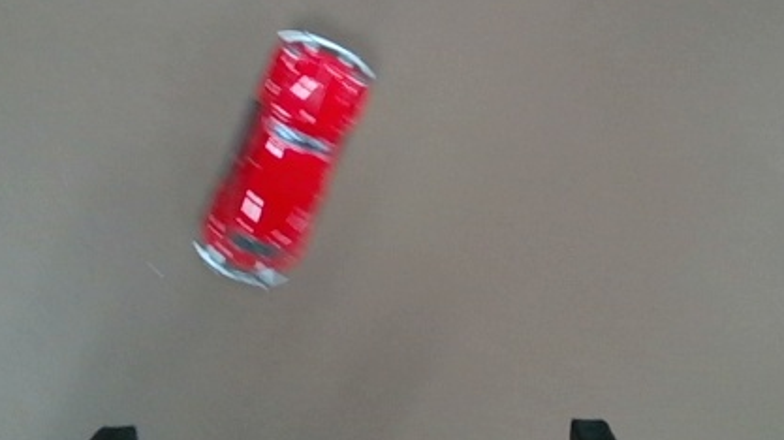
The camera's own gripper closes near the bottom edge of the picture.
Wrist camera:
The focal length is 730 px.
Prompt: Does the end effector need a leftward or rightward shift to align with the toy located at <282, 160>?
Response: left

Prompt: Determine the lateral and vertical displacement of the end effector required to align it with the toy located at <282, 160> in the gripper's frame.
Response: left: 4.4 centimetres and up: 4.9 centimetres

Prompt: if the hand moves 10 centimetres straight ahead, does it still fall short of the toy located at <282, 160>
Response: yes

